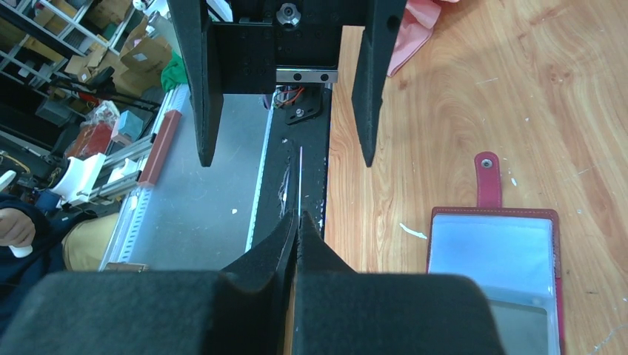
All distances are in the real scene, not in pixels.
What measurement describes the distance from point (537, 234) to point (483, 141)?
112mm

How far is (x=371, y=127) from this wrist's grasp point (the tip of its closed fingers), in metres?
0.068

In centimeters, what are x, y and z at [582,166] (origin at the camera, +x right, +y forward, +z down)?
(23.6, 27.4, -0.8)

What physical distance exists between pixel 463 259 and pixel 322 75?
0.671 feet

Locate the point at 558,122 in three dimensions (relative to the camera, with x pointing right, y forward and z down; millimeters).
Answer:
(236, 302, -51)

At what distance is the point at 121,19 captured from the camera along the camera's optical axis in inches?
154.98

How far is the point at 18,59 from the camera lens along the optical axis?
3746mm

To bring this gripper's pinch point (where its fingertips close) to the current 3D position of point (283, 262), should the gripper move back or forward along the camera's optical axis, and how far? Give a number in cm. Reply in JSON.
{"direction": "back", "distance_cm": 6.4}

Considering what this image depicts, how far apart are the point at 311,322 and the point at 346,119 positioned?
17.81 inches

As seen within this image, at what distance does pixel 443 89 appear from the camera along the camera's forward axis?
1.294 ft

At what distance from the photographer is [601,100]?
0.946 feet

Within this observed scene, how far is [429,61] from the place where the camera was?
42.7 cm

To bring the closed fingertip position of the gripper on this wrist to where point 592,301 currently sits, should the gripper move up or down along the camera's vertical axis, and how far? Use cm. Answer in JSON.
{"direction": "down", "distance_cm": 7.3}

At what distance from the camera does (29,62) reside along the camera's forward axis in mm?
3825

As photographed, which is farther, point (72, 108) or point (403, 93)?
point (72, 108)

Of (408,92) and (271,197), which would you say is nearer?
(408,92)

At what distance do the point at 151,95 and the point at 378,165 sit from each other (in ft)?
11.575

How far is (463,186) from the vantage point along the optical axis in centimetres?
32.6

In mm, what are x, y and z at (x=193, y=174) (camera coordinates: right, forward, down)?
(-237, 643, -2)

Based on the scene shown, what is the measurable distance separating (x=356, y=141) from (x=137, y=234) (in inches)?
20.18

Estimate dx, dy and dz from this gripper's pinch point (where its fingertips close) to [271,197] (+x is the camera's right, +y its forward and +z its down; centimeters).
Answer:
(-5.3, 32.9, 1.3)

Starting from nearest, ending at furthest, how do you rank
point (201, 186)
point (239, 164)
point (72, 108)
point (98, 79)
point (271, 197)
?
point (271, 197) < point (239, 164) < point (201, 186) < point (98, 79) < point (72, 108)

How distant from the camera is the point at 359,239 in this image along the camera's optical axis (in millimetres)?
367

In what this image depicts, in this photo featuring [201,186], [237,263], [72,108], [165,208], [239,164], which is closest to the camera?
[237,263]

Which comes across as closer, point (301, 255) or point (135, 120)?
point (301, 255)

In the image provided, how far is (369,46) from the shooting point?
181 mm

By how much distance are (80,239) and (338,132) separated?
807 mm
